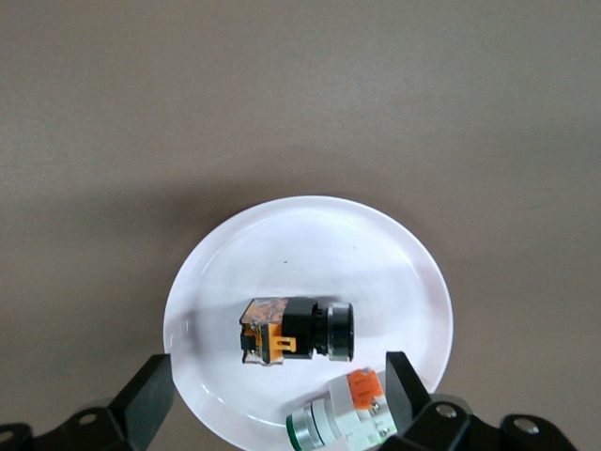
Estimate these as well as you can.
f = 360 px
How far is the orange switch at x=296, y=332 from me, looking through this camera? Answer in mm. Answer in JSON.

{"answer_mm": 209}

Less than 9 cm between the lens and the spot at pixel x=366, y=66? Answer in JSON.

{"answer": false}

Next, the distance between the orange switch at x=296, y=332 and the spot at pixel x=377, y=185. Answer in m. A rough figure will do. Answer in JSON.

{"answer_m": 0.10}

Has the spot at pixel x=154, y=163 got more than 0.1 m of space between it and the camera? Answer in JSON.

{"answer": true}

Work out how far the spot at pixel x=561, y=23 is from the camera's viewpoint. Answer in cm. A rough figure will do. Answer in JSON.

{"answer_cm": 22}

